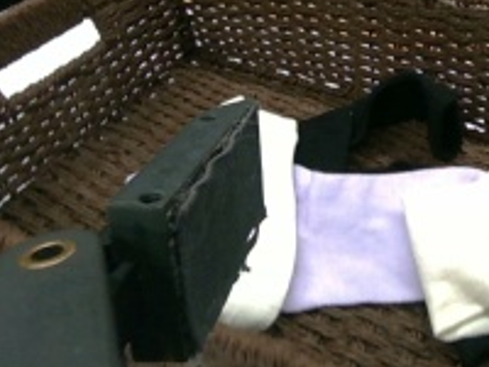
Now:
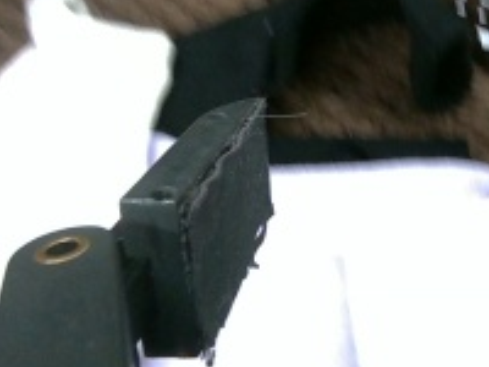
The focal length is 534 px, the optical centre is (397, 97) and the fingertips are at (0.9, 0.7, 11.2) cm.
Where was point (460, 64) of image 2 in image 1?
[455, 126]
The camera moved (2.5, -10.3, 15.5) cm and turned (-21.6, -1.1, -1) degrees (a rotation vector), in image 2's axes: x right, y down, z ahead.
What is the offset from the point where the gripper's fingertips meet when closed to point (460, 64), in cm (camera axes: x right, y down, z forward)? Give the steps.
Match in image 1: (455, 126)
Lens distortion: small
Without the rotation = (455, 126) rotated by (21.6, 1.1, 1) degrees = (470, -81)
Disparity in y = -81 - 64 = -145 px
Pixels from centre = -81 - 97 = -178 px
Depth = (focal length · move down - pixels from centre · move ahead) / disparity = (534 · (-10.3) - (-178) · 15.5) / (-145) = (-5500.2 - (-2759)) / (-145) = -2741.2 / (-145) = 18.9 cm
Right of the camera = (x - centre x) · depth / focal length = (460 - 397) · 18.9 / 534 = 2.2 cm
Down from the camera = (y - centre y) · depth / focal length = (64 - 97) · 18.9 / 534 = -1.2 cm
From the fingertips = (right, down, depth) - fingertips = (2.2, -1.2, 18.9) - (0.9, 0.7, 11.2) = (1.3, -1.9, 7.7) cm
Between the fingers? no
